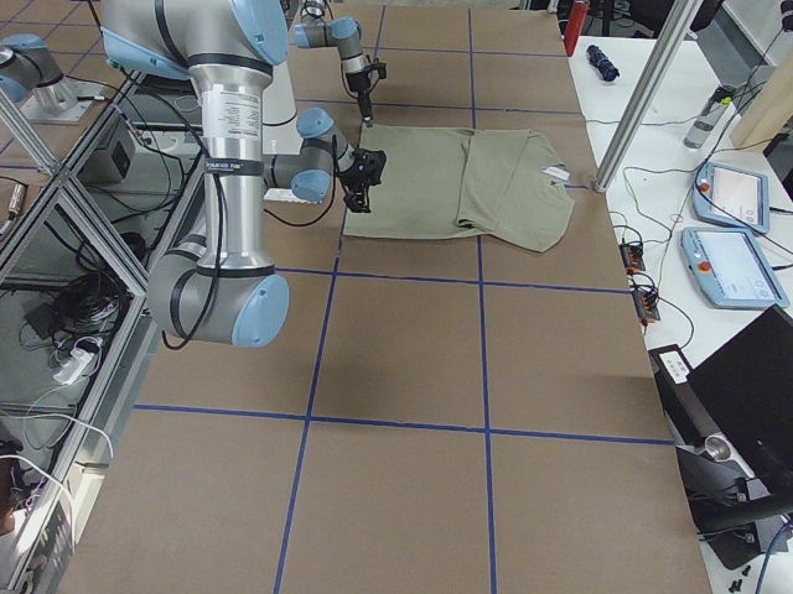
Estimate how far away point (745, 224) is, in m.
1.464
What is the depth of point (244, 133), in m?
0.651
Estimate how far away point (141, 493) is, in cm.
93.3
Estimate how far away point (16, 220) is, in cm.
139.3
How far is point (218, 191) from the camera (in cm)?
66.0
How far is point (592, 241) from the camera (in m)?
1.318
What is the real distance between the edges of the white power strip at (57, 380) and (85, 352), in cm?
16.0
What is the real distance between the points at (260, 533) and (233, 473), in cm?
13.6
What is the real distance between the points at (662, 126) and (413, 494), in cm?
171.4
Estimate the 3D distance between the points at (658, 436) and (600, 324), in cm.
28.8
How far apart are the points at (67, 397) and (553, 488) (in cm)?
183.1
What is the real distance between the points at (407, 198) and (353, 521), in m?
0.909
